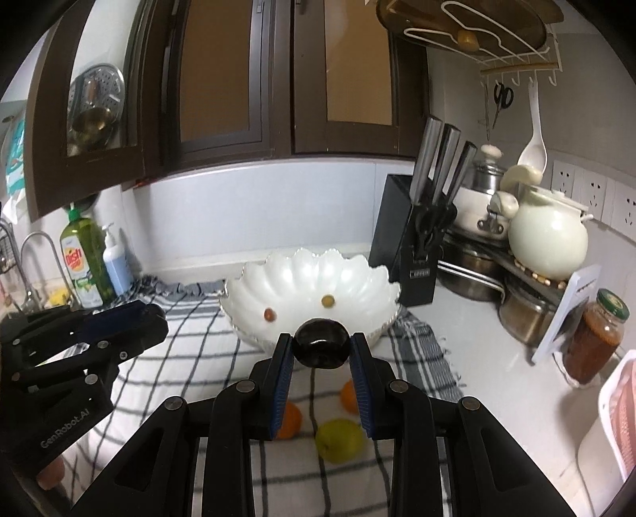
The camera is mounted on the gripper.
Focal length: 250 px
Q1. In the horizontal range covered by the tall black knife block located at [396, 238] and the small orange fruit located at [292, 417], is the tall black knife block located at [396, 238] at the left or right end?
A1. right

Q2. Suppose both were swapped for identical balls at the same spots. Which ball would appear larger, the larger dark round fruit located at [321, 343] or the small orange fruit located at [292, 417]?
A2. the larger dark round fruit

Q3. If one person said the tall black knife block located at [396, 238] is left of the small orange fruit located at [292, 417] and another said the small orange fruit located at [292, 417] is left of the tall black knife block located at [396, 238], which claim would be wrong, the first claim or the second claim?
A3. the first claim

Q4. With fake shallow focus locked on the nearest part of the scene, which of the small orange fruit located at [292, 417] or the tall black knife block located at [396, 238] would look softer?
A4. the tall black knife block

Q5. If the two objects were slid sideways until they lined up along the camera's line of sight, which would be blocked from view, the tall black knife block located at [396, 238] or the larger dark round fruit located at [321, 343]?
A5. the tall black knife block

